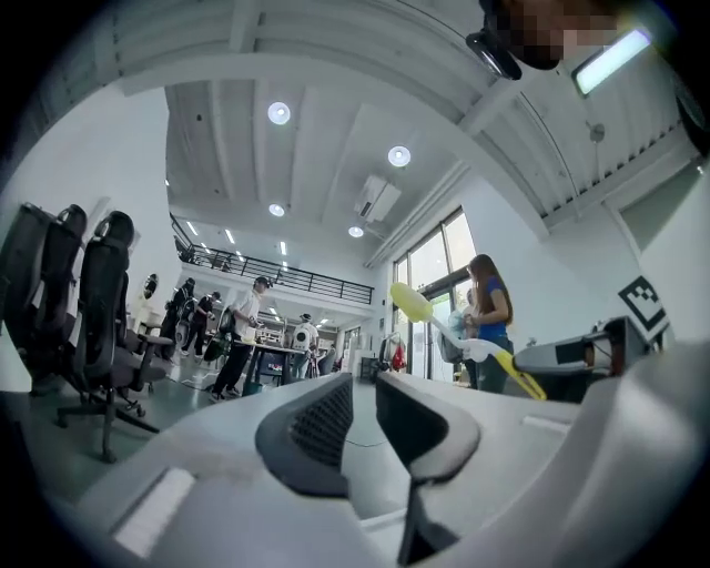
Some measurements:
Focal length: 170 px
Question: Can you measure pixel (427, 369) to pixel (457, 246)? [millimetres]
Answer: Around 2989 mm.

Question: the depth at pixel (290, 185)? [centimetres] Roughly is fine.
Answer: Around 513 cm.

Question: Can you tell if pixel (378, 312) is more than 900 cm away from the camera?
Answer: No.

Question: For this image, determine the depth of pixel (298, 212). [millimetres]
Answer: Approximately 6097 mm.

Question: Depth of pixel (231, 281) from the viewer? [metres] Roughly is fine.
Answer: It's about 4.85 m away.

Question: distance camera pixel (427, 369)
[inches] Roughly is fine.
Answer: It's about 140 in away.

